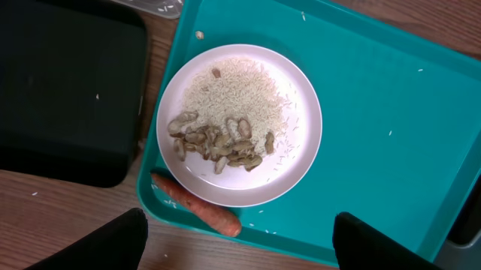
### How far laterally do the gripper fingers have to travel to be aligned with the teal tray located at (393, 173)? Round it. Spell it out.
right by twenty centimetres

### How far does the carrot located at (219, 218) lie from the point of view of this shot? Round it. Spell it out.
twenty-nine centimetres

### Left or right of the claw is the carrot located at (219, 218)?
left

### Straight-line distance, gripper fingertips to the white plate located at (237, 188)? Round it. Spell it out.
twenty-one centimetres

